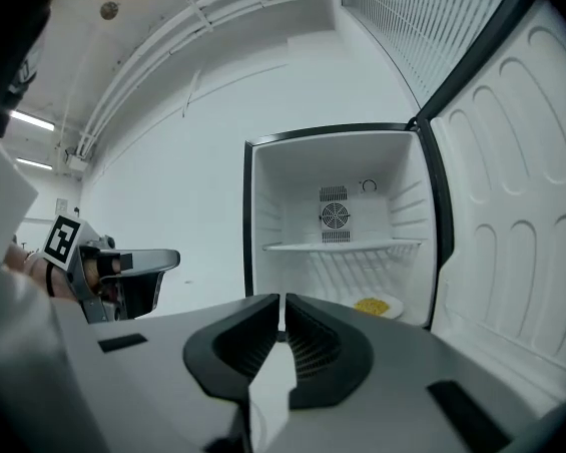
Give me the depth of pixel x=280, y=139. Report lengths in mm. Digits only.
311
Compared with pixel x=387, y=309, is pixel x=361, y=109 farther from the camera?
yes
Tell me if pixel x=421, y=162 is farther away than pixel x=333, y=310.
yes
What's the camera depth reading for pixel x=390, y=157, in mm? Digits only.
320
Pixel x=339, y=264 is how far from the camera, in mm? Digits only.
463
